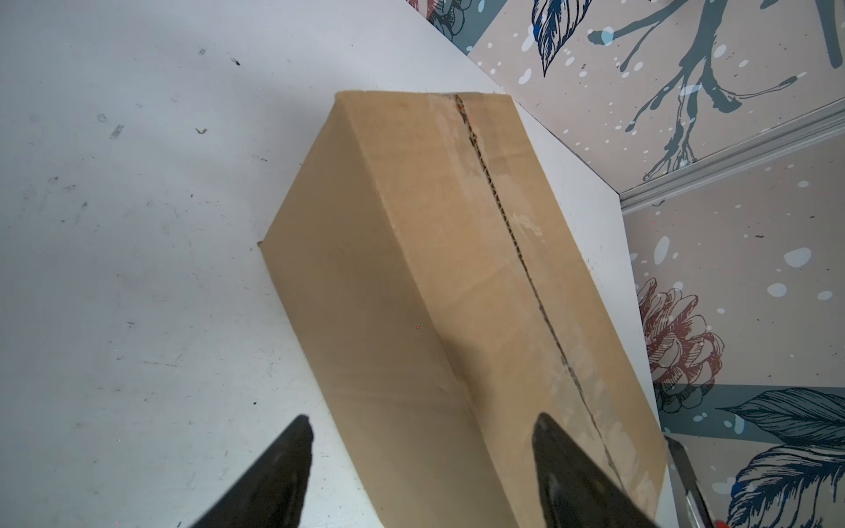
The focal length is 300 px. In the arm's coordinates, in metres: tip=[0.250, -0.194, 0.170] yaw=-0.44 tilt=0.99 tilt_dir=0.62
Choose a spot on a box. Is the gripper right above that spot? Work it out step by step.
Box: pixel (457, 274)
Spot straight below the gripper: (286, 399)
Error right in the picture: about 0.021 m
Error up in the picture: about 0.052 m
Picture right, in the arm's axes = (cos(yaw), sin(yaw)) = (cos(-0.44), sin(-0.44)) = (0.905, -0.426)
Picture up, in the arm's axes = (-sin(yaw), cos(yaw)) = (0.426, 0.905)
Move = error right * picture right + error up * picture up = 0.021 * (0.905, -0.426) + 0.052 * (0.426, 0.905) = (0.041, 0.038) m
New position = tip + move = (0.250, -0.194) + (0.041, 0.038) = (0.291, -0.156) m
Length of the move = sqrt(0.041^2 + 0.038^2) = 0.056 m
Lined up (within 0.02 m)? 0.056 >= 0.02, so no
